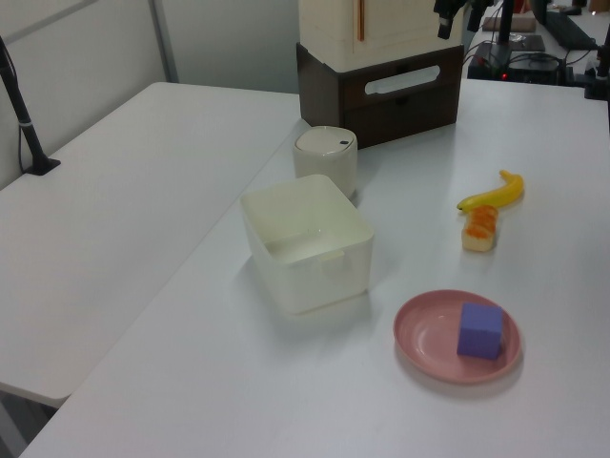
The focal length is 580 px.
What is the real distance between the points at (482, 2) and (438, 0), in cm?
10.5
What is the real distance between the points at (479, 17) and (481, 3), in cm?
3.2
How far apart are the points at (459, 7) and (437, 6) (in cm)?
4.0
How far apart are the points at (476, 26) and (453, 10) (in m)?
0.102
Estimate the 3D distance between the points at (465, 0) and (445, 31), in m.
0.059
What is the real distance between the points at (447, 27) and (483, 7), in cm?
9.8
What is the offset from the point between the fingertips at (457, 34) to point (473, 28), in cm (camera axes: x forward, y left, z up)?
2.0, -3.4, 1.9
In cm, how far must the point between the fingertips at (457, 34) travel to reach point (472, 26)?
4.4
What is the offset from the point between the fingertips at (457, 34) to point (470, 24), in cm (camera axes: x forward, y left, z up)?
2.2, -2.9, 2.7
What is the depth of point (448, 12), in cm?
101.5
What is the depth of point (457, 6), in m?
1.020
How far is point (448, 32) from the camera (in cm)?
104.6
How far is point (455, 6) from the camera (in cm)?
102.1
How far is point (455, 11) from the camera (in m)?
1.026
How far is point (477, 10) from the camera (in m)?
1.090
